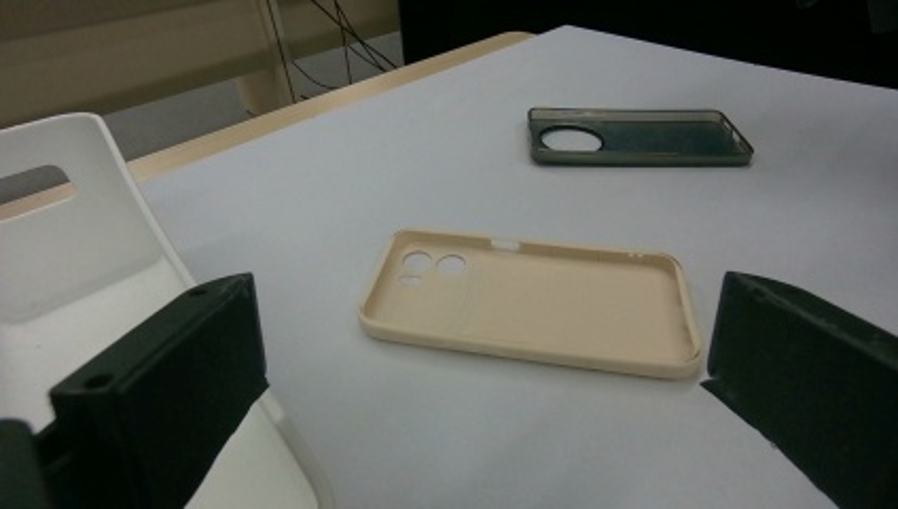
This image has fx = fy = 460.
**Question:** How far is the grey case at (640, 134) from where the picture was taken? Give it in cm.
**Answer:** 38.5 centimeters.

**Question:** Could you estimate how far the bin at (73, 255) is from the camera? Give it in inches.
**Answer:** 10.4 inches.

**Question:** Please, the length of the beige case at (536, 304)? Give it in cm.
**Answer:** 17.4 centimeters.

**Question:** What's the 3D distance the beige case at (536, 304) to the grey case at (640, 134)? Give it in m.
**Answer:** 0.216 meters.

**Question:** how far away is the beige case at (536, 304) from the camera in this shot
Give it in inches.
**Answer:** 9.9 inches.

